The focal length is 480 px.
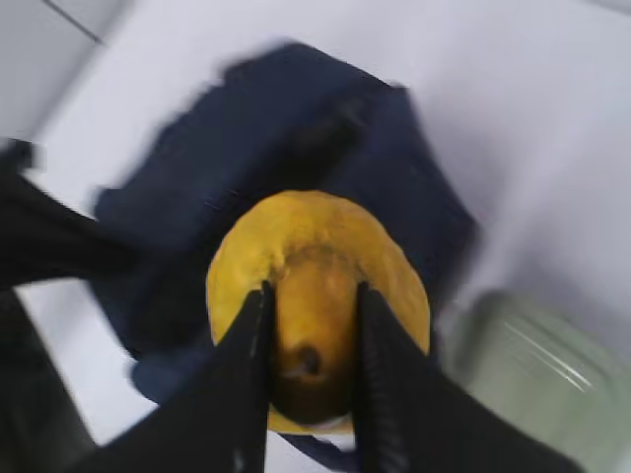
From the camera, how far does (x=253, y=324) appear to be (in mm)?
95

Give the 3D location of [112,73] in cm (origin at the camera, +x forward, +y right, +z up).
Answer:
(62.8, -26.4, 18.7)

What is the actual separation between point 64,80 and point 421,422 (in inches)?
29.47

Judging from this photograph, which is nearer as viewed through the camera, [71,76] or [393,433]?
[393,433]

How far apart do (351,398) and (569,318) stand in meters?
0.279

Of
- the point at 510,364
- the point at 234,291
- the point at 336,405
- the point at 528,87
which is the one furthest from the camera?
the point at 528,87

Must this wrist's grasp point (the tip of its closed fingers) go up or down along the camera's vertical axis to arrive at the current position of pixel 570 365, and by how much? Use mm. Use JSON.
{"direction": "down", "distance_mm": 55}

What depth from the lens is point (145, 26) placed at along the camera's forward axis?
0.630 metres

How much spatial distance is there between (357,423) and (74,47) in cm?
73.0

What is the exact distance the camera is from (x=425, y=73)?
43.1 centimetres

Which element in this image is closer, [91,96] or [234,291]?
[234,291]

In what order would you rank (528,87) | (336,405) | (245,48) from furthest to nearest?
1. (245,48)
2. (528,87)
3. (336,405)

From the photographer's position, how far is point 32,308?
557 millimetres

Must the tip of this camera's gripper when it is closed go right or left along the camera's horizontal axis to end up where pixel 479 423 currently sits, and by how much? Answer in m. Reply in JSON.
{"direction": "right", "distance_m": 0.023}

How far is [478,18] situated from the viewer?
1.391 ft

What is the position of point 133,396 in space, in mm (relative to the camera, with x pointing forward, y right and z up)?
(458, -173, -167)

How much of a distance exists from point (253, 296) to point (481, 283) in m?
0.284

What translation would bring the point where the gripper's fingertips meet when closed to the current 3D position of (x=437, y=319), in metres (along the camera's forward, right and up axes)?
(0.183, 0.076, -0.038)

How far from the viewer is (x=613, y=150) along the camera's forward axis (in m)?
0.347

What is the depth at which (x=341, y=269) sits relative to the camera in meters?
0.112

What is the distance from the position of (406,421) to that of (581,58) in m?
0.394

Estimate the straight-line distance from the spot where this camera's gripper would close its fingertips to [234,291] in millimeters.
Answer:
22

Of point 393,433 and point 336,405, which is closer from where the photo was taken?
point 393,433

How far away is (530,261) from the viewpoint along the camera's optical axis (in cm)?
34.8

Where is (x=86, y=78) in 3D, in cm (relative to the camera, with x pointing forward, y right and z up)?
(65.0, -30.9, 18.7)

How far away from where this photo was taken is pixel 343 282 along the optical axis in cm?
10.8

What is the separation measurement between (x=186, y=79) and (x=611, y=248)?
0.460m
